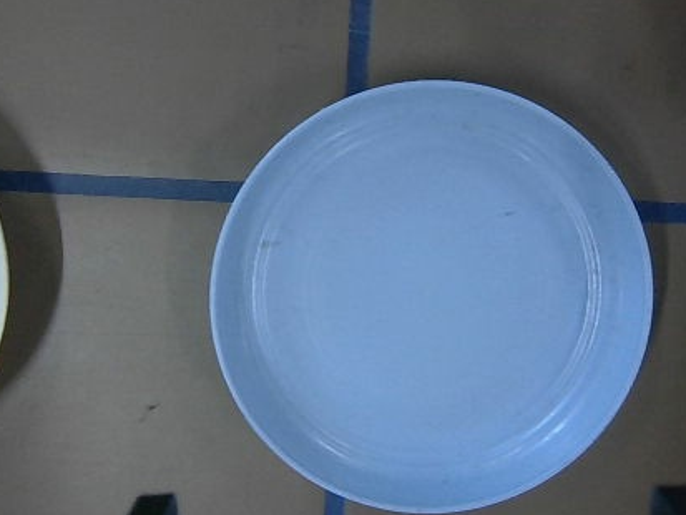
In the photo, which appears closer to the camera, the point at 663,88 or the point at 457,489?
the point at 663,88

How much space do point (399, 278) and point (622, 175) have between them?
114 millimetres

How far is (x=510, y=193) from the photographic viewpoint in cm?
35.0

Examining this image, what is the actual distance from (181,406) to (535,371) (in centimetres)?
17.2

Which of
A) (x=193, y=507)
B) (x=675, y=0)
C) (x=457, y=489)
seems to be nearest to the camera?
(x=675, y=0)

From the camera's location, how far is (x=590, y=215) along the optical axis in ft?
1.130

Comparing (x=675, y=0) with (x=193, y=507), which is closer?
(x=675, y=0)

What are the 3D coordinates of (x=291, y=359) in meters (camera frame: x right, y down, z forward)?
(-0.025, 0.049, 0.371)

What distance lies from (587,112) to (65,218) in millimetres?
249

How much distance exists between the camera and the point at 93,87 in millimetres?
354

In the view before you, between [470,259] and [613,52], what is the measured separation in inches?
4.52

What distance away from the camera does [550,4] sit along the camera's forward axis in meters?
0.339

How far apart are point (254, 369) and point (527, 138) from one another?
0.547 feet

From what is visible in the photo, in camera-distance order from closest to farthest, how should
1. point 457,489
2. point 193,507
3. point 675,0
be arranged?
point 675,0 < point 457,489 < point 193,507

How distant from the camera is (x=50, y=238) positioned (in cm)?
36.9

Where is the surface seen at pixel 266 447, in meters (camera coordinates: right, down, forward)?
(-0.038, 0.094, 0.385)

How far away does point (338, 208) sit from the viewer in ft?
1.171

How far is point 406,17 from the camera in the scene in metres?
0.343

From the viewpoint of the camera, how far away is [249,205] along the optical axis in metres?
0.355

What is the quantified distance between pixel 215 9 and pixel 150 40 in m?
0.033

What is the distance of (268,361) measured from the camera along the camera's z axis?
0.371 metres

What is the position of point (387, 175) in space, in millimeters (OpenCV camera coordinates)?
(21, -38, 353)
